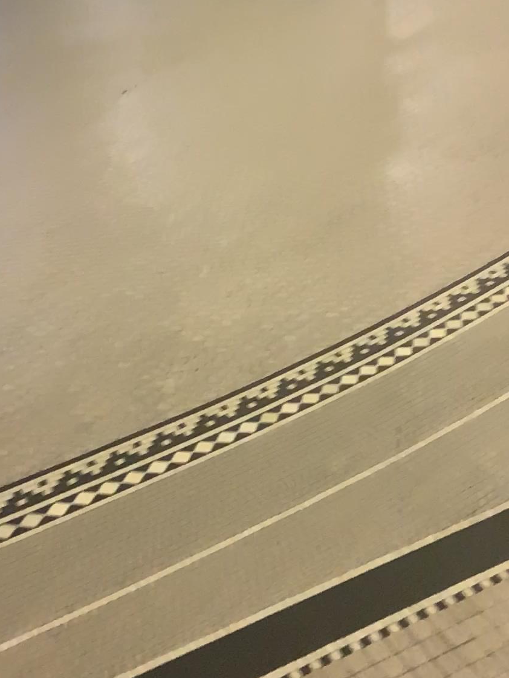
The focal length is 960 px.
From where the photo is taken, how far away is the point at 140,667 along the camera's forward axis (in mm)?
1710

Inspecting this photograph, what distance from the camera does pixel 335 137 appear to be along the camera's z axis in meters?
4.20

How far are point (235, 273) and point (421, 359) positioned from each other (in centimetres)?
84

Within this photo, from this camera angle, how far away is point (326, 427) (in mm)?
2292

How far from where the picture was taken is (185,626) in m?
1.79

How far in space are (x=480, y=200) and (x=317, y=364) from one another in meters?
1.17

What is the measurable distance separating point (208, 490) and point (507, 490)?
0.65m

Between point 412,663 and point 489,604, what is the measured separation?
0.20 metres

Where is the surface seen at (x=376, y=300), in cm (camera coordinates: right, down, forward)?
(36, -11, 282)

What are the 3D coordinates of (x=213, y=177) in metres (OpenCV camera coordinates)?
(-0.17, -0.66, 3.97)

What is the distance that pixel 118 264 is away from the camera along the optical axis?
333 centimetres

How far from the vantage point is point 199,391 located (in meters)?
2.52

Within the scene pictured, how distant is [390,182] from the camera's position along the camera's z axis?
11.9 ft

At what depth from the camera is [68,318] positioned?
3.01 m

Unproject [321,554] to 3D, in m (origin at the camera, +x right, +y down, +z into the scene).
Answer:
(0.13, 0.43, 1.92)

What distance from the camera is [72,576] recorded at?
1.96 m
